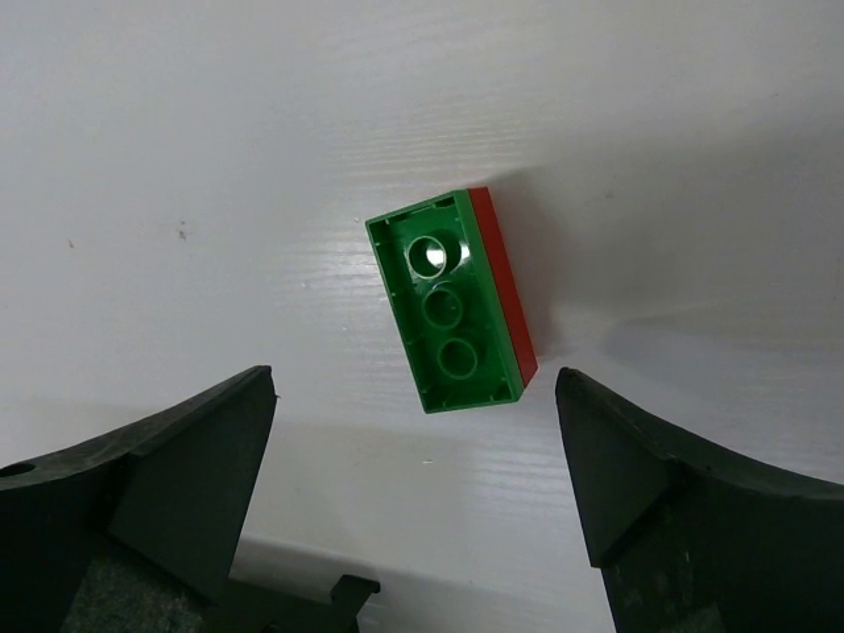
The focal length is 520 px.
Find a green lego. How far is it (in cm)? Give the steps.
Position in the image: (429, 249)
Edges: (415, 204), (478, 404)
Size in pixels = sqrt((478 - 415)^2 + (404 - 204)^2) = 210 px
Physical size: about 6.3 cm
Distance = focal length * physical size / size in pixels = 520 * 6.3 / 210 = 15.6 cm
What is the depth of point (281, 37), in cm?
19.0
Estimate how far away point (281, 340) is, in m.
0.226
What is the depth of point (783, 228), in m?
0.143
